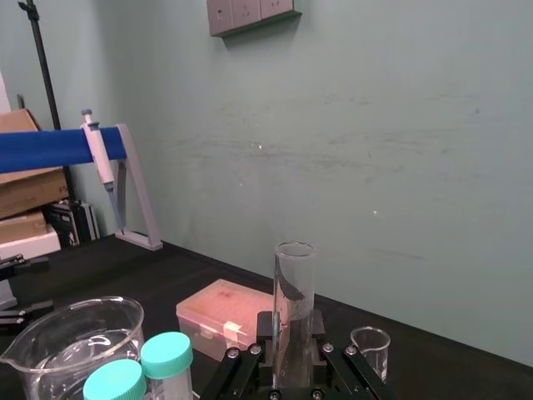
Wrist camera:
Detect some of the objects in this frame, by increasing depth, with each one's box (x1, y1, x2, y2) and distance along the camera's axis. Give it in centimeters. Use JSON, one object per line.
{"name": "glass beaker", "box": [0, 297, 144, 400], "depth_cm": 26.9}
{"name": "small clear glass cup", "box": [351, 327, 391, 382], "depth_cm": 35.3}
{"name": "pink pipette tip box", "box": [177, 279, 273, 361], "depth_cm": 38.2}
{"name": "white pipette", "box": [81, 109, 125, 234], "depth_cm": 63.1}
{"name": "pink wall socket", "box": [207, 0, 233, 36], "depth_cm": 81.4}
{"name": "black metal pole", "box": [18, 0, 74, 199], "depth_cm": 102.8}
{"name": "cardboard box", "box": [0, 225, 61, 259], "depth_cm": 155.4}
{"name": "cardboard box", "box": [0, 212, 47, 244], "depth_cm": 156.0}
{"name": "cardboard box", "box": [0, 109, 68, 218], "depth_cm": 157.1}

